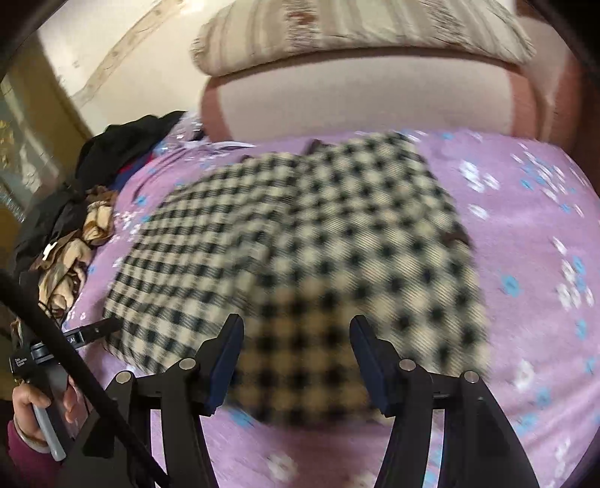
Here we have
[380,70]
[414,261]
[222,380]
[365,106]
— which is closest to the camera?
[222,380]

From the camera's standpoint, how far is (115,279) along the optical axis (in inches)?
10.56

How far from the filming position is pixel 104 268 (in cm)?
36.7

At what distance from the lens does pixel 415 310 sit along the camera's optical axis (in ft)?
0.49

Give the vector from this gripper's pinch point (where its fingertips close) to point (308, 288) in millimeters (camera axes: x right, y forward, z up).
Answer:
(9, 54, 12)

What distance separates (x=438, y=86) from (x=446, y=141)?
0.12 meters

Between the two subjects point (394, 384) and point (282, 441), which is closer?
point (394, 384)

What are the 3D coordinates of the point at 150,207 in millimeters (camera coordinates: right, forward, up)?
(-326, 434, 114)

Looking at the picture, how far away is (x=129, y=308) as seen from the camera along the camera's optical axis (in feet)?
0.75

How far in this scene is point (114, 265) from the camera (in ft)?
1.17

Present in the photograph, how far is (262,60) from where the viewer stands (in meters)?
0.32

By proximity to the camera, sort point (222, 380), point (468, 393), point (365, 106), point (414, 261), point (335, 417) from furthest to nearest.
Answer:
point (365, 106)
point (414, 261)
point (335, 417)
point (222, 380)
point (468, 393)

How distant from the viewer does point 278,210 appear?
23.9cm

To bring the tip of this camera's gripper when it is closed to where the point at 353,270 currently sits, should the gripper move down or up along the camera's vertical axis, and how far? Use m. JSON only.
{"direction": "up", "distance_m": 0.027}

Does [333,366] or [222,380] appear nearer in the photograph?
[222,380]

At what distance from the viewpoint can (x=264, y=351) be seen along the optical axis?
16.3 centimetres

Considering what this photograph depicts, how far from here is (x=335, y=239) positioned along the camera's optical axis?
196 millimetres

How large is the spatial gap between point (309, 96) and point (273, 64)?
0.10 meters

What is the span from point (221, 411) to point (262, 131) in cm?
49.8

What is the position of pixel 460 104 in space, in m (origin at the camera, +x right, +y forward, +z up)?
(0.304, 0.273, 0.283)

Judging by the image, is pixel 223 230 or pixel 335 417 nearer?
pixel 335 417

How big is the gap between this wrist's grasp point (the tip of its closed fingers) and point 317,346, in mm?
41

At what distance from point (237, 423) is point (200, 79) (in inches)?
36.49

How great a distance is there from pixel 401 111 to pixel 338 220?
310mm

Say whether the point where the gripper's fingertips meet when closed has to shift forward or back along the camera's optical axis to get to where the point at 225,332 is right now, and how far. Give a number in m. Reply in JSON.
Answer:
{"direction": "back", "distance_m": 0.031}

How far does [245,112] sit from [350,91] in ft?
0.75

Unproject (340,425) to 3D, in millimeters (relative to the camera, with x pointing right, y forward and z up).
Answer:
(32, 131, -120)
